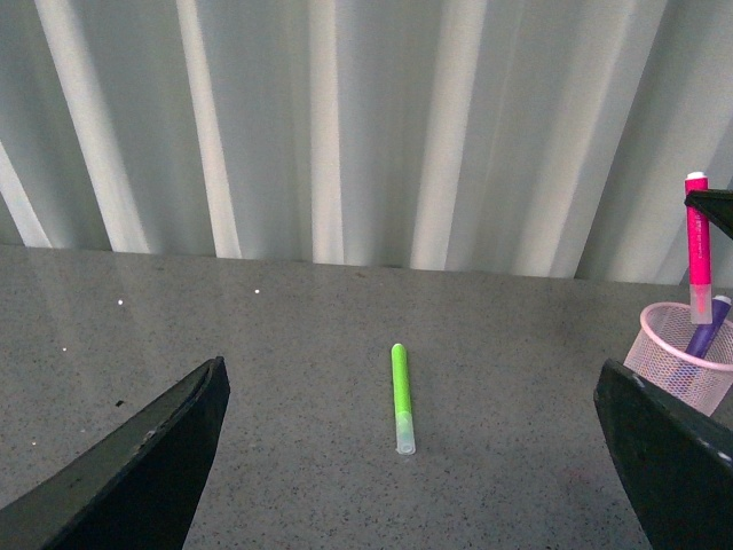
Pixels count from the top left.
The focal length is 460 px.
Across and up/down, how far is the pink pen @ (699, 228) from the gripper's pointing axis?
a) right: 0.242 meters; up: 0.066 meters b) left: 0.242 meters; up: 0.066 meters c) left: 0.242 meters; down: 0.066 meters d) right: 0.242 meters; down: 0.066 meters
d)
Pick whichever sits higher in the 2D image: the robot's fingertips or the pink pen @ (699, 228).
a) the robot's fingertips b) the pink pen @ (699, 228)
b)
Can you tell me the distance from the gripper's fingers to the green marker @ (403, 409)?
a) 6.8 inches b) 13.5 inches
b)
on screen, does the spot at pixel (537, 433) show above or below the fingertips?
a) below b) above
a)
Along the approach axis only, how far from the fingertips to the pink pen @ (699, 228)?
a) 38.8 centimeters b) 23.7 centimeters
b)
